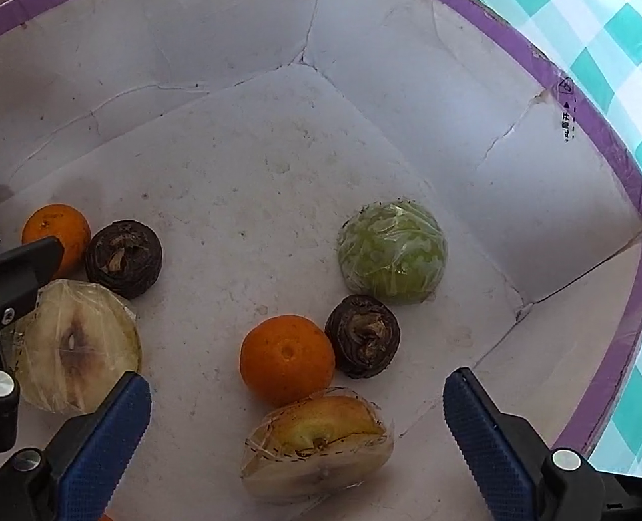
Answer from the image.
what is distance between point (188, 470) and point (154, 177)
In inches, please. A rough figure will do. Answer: 6
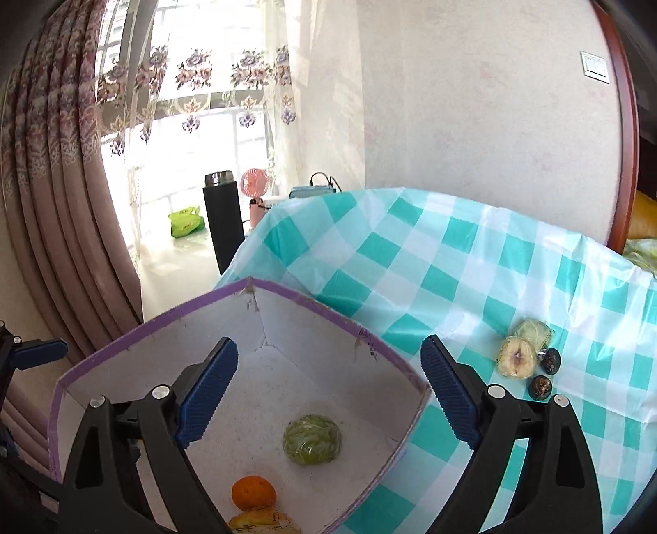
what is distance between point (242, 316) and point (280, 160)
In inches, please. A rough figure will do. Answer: 37
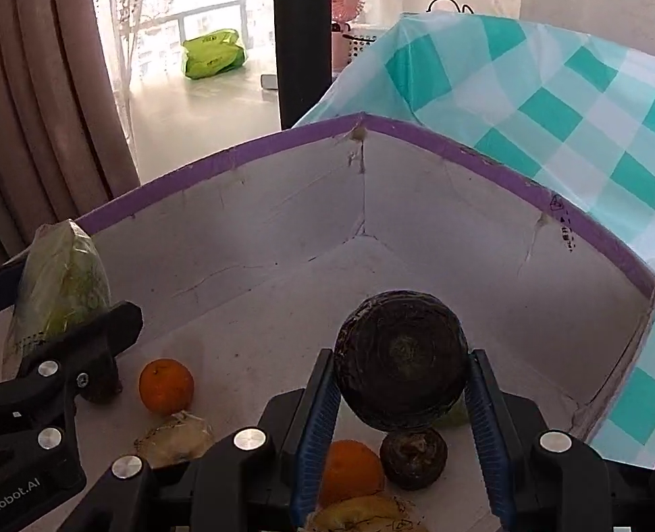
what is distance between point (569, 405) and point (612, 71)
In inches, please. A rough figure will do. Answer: 16
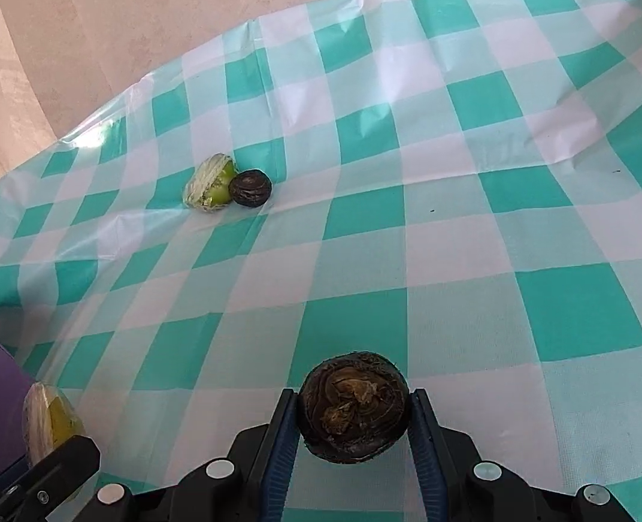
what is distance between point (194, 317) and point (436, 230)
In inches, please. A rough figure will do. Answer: 7
